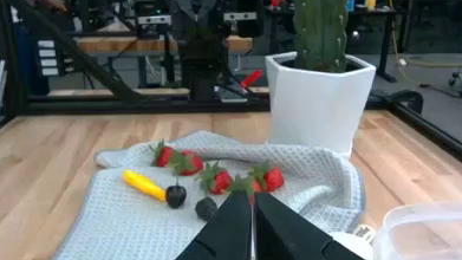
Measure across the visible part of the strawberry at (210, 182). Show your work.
Physical span ≈ 3.5 cm
Edge pixels: (203, 191), (223, 169)
Span in the image = √((223 − 203)² + (191 − 169)²) = 30 px
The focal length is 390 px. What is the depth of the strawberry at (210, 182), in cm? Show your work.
Depth = focal length × physical span / span in the image = 390 × 3.5 / 30 = 45.5 cm
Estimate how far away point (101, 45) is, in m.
1.636
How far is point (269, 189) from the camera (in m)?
0.456
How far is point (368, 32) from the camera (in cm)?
450.7
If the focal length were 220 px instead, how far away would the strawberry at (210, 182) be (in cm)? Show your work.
Depth = focal length × physical span / span in the image = 220 × 3.5 / 30 = 25.7 cm
